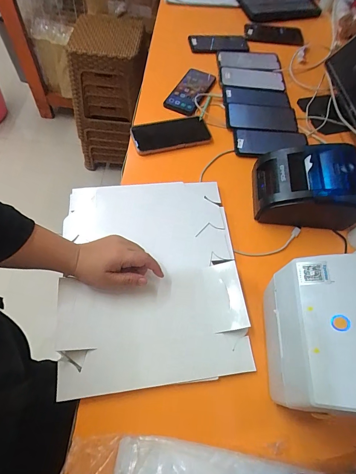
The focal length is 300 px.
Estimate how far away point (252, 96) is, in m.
0.720
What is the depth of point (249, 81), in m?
0.754
